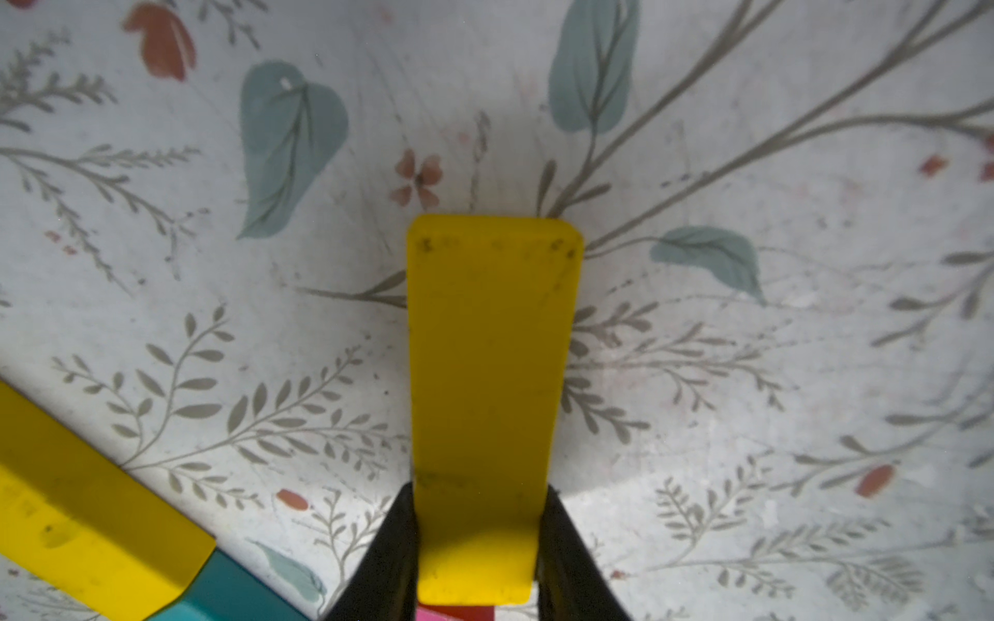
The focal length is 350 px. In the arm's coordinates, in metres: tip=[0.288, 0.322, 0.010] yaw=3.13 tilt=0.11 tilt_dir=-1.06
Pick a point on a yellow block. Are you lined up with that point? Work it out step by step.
Yellow block: at (88, 529)
Where the gripper would land: (485, 503)
Gap right in the image ≈ -0.100 m
Gap up in the image ≈ 0.000 m
Image right, in the arm's axes = (cos(yaw), sin(yaw)) = (cos(3.13), sin(3.13)) = (-1.000, 0.012)
Image up, in the arm's axes = (-sin(yaw), cos(yaw)) = (-0.012, -1.000)
Move = gap right × image right + gap up × image up = -0.100 × (-1.000, 0.012) + 0.000 × (-0.012, -1.000) = (0.100, -0.001) m
Target = tip + move = (0.288, 0.322) + (0.100, -0.001) = (0.388, 0.321) m
Length of the move = √(0.100² + (-0.001)²) = 0.100 m
Lined up (within 0.02 m)? 0.100 ≥ 0.02, so no
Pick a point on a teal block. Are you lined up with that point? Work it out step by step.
Teal block: at (225, 593)
Where the gripper would land: (485, 503)
Gap right in the image ≈ -0.078 m
Gap up in the image ≈ -0.033 m
Image right, in the arm's axes = (cos(yaw), sin(yaw)) = (cos(3.13), sin(3.13)) = (-1.000, 0.012)
Image up, in the arm's axes = (-sin(yaw), cos(yaw)) = (-0.012, -1.000)
Move = gap right × image right + gap up × image up = -0.078 × (-1.000, 0.012) + (-0.033) × (-0.012, -1.000) = (0.078, 0.032) m
Target = tip + move = (0.288, 0.322) + (0.078, 0.032) = (0.366, 0.354) m
Length of the move = √(0.078² + 0.032²) = 0.084 m
Lined up (within 0.02 m)? 0.084 ≥ 0.02, so no
